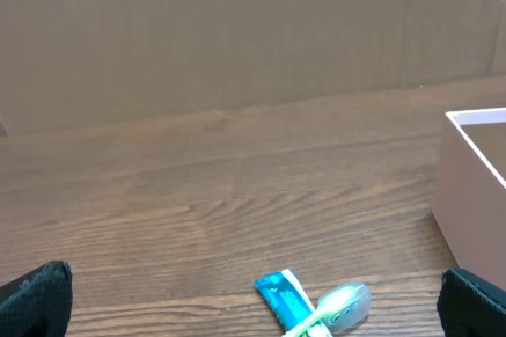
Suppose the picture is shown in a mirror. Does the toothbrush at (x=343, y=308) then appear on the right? No
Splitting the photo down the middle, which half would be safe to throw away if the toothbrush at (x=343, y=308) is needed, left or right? Left
